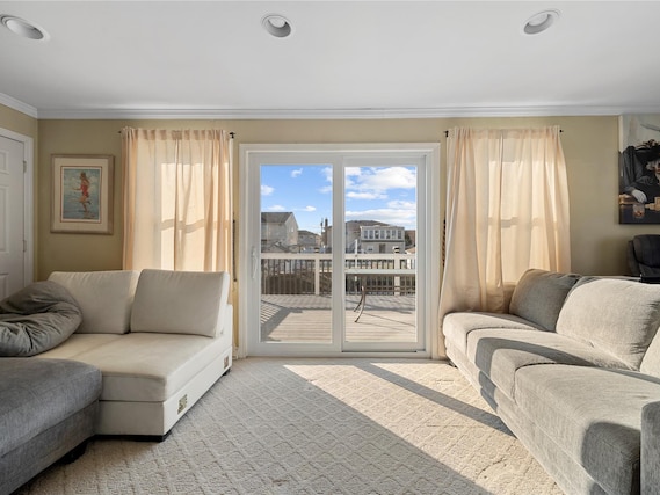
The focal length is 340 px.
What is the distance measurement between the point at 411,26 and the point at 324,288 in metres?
2.33

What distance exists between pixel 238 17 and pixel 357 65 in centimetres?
88

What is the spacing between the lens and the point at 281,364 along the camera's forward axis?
3230 millimetres

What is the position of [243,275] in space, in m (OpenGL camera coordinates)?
(-0.85, -0.27, -3.42)

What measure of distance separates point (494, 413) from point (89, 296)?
10.4ft

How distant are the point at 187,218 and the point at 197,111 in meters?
1.05

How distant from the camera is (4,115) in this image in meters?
3.16

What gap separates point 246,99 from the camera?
312cm

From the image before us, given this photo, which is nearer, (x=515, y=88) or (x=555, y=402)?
(x=555, y=402)

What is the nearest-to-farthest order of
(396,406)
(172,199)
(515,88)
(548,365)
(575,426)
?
(575,426)
(548,365)
(396,406)
(515,88)
(172,199)

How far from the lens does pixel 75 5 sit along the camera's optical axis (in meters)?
1.92

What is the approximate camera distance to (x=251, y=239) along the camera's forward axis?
11.4 ft

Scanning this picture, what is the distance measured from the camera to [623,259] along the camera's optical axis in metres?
3.16

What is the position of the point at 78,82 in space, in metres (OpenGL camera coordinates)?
(-2.02, 1.32, -2.84)

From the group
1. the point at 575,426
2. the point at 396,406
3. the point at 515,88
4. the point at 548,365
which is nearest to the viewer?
the point at 575,426

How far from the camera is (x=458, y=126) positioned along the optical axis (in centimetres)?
323

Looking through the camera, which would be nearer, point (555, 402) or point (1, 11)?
point (555, 402)

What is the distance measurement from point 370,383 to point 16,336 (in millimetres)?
2381

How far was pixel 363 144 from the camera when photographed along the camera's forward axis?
10.9ft

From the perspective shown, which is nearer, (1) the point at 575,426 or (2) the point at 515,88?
(1) the point at 575,426

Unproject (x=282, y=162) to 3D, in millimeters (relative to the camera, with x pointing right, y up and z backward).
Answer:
(-472, 851, -3469)

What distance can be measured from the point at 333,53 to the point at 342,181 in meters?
1.28

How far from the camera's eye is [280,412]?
2342 millimetres
